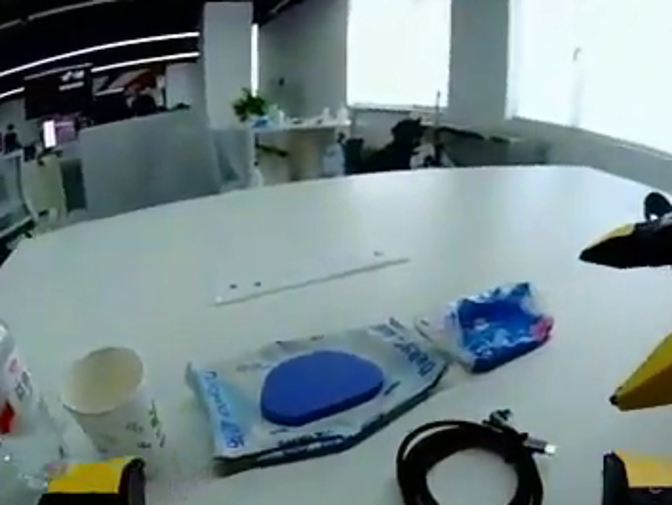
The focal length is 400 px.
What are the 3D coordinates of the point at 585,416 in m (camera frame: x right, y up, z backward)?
(0.221, -0.141, -0.286)

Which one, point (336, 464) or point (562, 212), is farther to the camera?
point (562, 212)

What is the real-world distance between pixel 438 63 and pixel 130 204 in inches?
115.38

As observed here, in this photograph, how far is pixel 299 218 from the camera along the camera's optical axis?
819 millimetres

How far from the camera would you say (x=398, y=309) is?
472 millimetres

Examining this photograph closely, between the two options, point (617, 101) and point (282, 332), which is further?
point (617, 101)

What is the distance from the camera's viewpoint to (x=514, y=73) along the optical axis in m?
2.488

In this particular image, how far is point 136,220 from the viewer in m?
0.879

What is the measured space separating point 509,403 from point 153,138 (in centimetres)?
122.8

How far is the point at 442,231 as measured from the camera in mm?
732

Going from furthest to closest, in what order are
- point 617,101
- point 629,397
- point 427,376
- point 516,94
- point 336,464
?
1. point 516,94
2. point 617,101
3. point 427,376
4. point 336,464
5. point 629,397

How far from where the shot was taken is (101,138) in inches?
42.22

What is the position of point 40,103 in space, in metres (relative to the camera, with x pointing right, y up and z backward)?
(-2.321, 1.228, -2.391)

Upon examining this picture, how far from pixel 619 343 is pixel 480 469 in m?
0.267

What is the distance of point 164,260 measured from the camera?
633mm

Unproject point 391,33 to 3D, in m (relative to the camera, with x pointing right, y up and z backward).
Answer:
(0.516, 2.208, -3.599)

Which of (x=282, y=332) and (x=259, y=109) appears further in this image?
(x=259, y=109)

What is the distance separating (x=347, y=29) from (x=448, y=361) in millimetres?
4705

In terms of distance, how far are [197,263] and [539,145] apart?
7.890ft

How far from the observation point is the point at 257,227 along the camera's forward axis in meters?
0.772

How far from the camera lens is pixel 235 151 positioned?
1.782 meters

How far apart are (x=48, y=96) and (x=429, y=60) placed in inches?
126.00

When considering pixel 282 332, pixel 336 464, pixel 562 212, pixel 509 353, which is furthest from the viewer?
pixel 562 212
